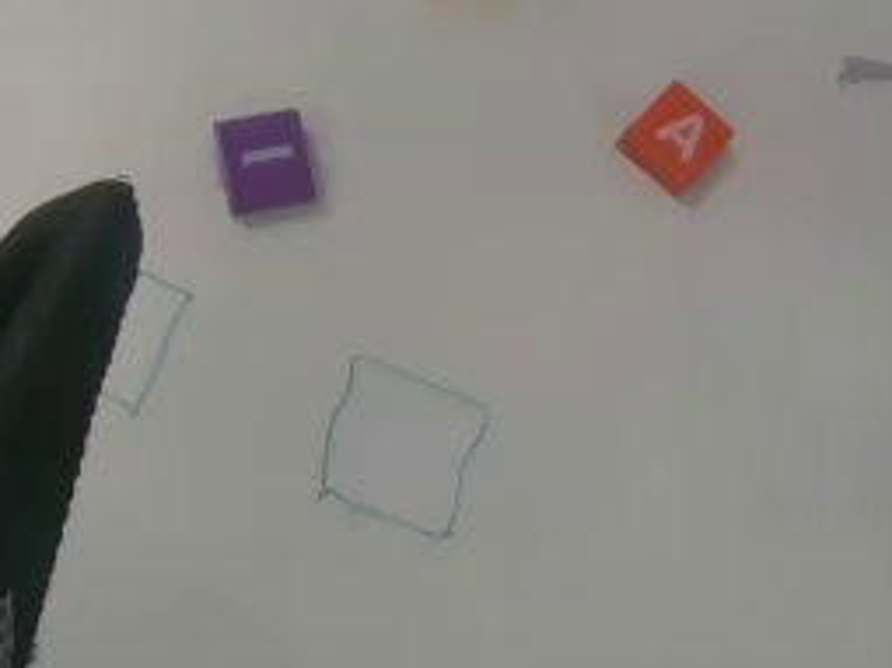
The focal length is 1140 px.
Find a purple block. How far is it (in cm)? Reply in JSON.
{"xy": [260, 141], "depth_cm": 38.6}
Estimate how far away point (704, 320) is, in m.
0.412
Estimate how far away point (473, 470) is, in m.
0.387
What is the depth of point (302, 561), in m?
0.372
